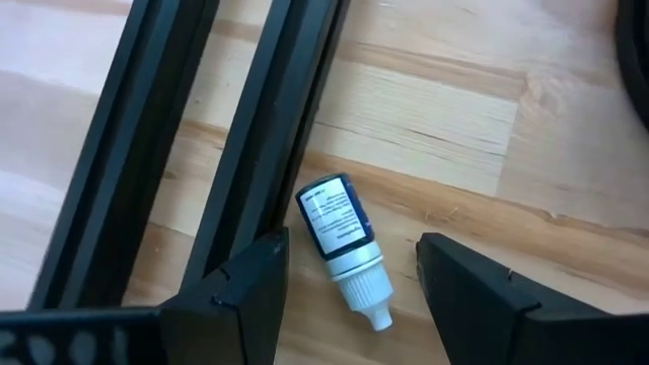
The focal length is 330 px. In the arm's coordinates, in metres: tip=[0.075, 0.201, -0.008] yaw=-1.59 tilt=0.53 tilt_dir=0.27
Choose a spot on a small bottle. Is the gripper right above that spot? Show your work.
Small bottle: at (341, 229)
Spot straight below the gripper: (357, 243)
Error right in the image ~ -0.004 m
Error up in the image ~ 0.004 m
Image right, in the arm's axes = (cos(yaw), sin(yaw)) = (cos(-1.59), sin(-1.59)) = (-0.019, -1.000)
Image up, in the arm's axes = (-sin(yaw), cos(yaw)) = (1.000, -0.019)
Move = error right * image right + error up * image up = -0.004 * (-0.019, -1.000) + 0.004 * (1.000, -0.019) = (0.004, 0.004) m
Target = tip + move = (0.075, 0.201) + (0.004, 0.004) = (0.079, 0.205) m
Distance to move = sqrt(0.004**2 + 0.004**2) = 0.006 m
Lined up (within 0.02 m)? 0.006 < 0.02, so yes
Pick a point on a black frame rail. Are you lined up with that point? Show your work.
Black frame rail: at (266, 133)
Spot straight below the gripper: (357, 243)
Error right in the image ~ -0.029 m
Error up in the image ~ 0.036 m
Image right, in the arm's axes = (cos(yaw), sin(yaw)) = (cos(-1.59), sin(-1.59)) = (-0.019, -1.000)
Image up, in the arm's axes = (-sin(yaw), cos(yaw)) = (1.000, -0.019)
Move = error right * image right + error up * image up = -0.029 * (-0.019, -1.000) + 0.036 * (1.000, -0.019) = (0.037, 0.028) m
Target = tip + move = (0.075, 0.201) + (0.037, 0.028) = (0.112, 0.229) m
Distance to move = sqrt(0.037**2 + 0.028**2) = 0.046 m
Lined up (within 0.02 m)? 0.046 >= 0.02, so no
